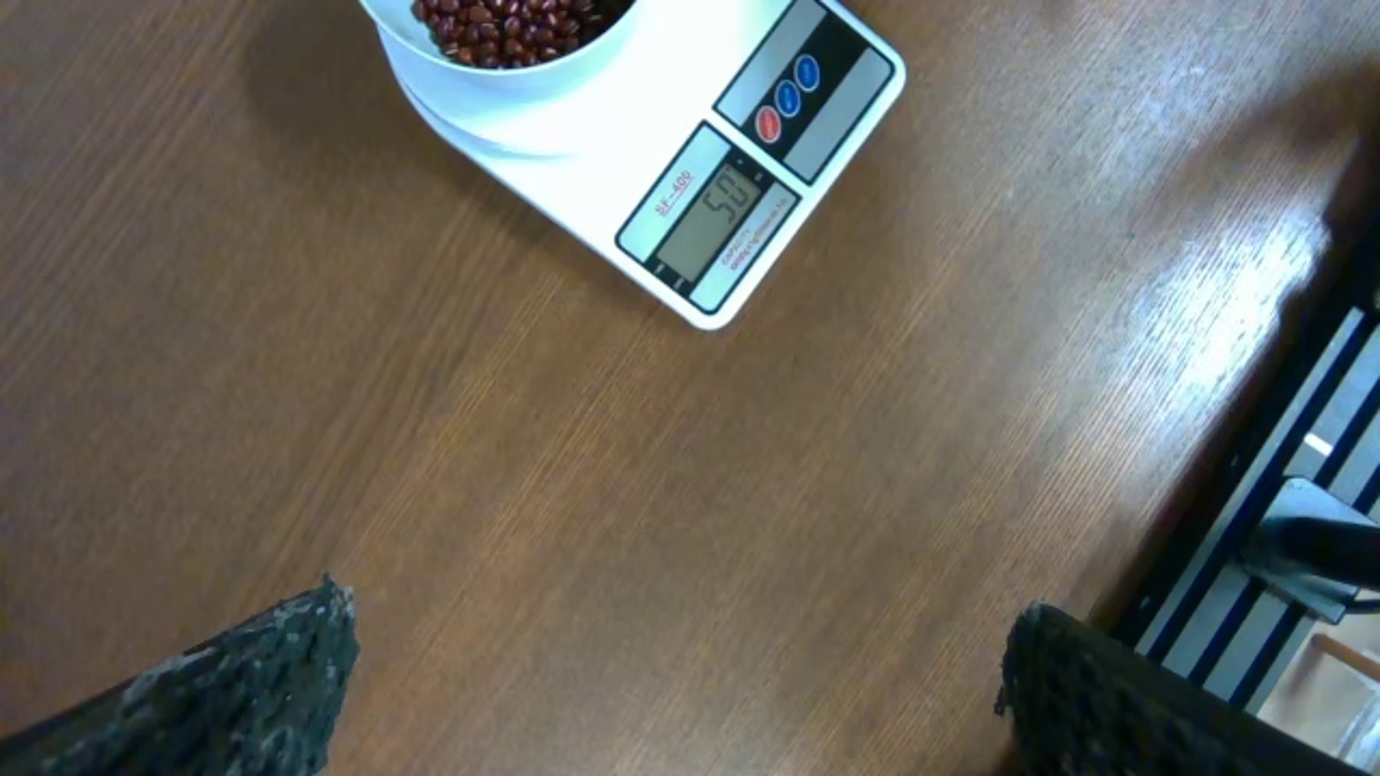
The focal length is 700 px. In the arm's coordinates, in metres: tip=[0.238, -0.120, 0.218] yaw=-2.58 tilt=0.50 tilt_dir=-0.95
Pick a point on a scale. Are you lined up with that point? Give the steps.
Scale: pixel (678, 158)
Spot straight below the gripper: (705, 485)
Gap right in the picture: about -0.014 m
Gap up in the picture: about 0.145 m
Picture right, in the arm's axes = (cos(yaw), sin(yaw)) = (cos(-2.58), sin(-2.58)) = (-0.846, -0.533)
Picture up, in the arm's axes = (-sin(yaw), cos(yaw)) = (0.533, -0.846)
Move = gap right * picture right + gap up * picture up = -0.014 * (-0.846, -0.533) + 0.145 * (0.533, -0.846) = (0.089, -0.115) m
Target = tip + move = (0.238, -0.120) + (0.089, -0.115) = (0.327, -0.235) m
Length of the move = sqrt(0.089^2 + (-0.115)^2) = 0.145 m
Lined up (within 0.02 m)? 0.145 >= 0.02, so no
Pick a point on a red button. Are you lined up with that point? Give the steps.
Red button: pixel (768, 119)
Spot straight below the gripper: (705, 485)
Gap right in the picture: about 0.026 m
Gap up in the picture: about 0.164 m
Picture right, in the arm's axes = (cos(yaw), sin(yaw)) = (cos(-2.58), sin(-2.58)) = (-0.846, -0.533)
Picture up, in the arm's axes = (-sin(yaw), cos(yaw)) = (0.533, -0.846)
Move = gap right * picture right + gap up * picture up = 0.026 * (-0.846, -0.533) + 0.164 * (0.533, -0.846) = (0.065, -0.153) m
Target = tip + move = (0.238, -0.120) + (0.065, -0.153) = (0.303, -0.273) m
Length of the move = sqrt(0.065^2 + (-0.153)^2) = 0.166 m
Lined up (within 0.02 m)? 0.166 >= 0.02, so no
